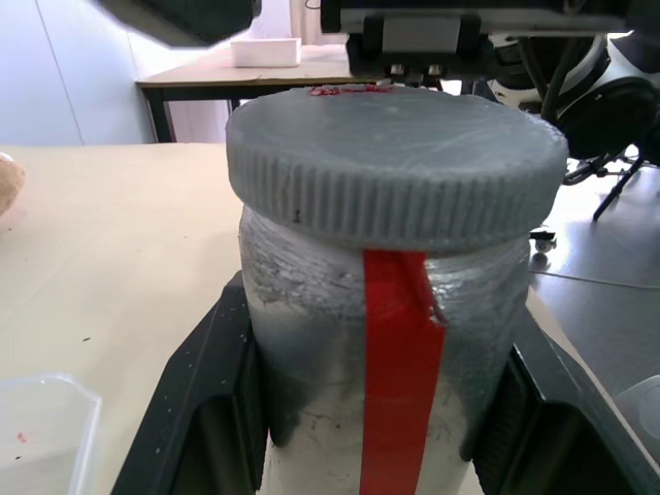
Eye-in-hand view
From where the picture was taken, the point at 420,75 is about 10 cm away.
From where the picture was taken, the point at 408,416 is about 6 cm away.
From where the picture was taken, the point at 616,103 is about 27 cm away.
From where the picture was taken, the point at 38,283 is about 34 cm away.
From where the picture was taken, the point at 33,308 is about 31 cm away.
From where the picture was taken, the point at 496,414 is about 7 cm away.
